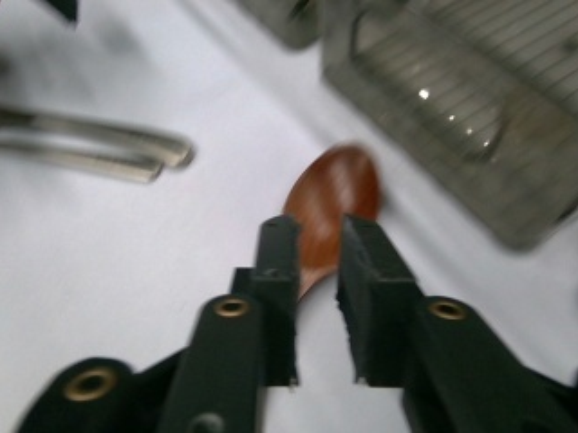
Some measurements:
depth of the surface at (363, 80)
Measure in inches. 7.8 in.
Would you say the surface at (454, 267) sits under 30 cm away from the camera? Yes.
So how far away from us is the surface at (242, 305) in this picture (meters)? 0.069 m.
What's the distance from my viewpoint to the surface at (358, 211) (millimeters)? 173 mm.
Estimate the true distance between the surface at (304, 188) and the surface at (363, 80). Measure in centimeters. 6.6 cm.
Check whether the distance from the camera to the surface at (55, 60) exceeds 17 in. No.
